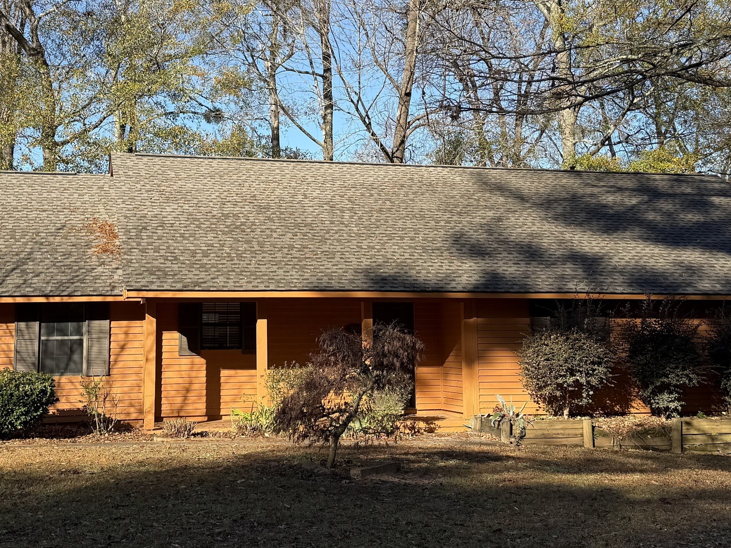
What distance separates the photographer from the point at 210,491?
1098 centimetres

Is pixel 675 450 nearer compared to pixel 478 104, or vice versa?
pixel 478 104

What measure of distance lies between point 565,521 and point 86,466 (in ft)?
20.5

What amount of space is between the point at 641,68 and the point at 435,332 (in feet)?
39.0

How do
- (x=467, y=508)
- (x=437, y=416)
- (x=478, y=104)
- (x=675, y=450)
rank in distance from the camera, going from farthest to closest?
(x=437, y=416)
(x=675, y=450)
(x=467, y=508)
(x=478, y=104)

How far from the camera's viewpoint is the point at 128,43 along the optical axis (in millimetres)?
28389

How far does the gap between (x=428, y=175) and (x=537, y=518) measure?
13.8 m

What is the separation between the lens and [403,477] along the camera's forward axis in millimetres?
12254

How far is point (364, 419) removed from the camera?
1617 cm

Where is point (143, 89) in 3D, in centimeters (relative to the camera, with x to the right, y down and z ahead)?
(-639, -531, 2817)

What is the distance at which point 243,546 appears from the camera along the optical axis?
27.8 feet

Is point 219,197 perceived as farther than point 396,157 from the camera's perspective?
No

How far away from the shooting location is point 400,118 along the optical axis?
30.3 m

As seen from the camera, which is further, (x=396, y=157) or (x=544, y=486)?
(x=396, y=157)

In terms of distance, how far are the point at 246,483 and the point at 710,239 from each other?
516 inches

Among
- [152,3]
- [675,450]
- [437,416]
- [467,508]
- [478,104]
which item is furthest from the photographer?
[152,3]

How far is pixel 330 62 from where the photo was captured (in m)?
31.7

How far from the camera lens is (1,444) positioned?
605 inches

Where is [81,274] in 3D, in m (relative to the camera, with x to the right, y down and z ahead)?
(-5.09, 0.00, 17.68)

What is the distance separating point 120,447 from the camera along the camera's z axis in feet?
49.7

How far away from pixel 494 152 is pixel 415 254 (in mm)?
13130

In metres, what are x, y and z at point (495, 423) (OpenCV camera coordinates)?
(2.15, 2.47, 16.91)

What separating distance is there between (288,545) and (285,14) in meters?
25.1
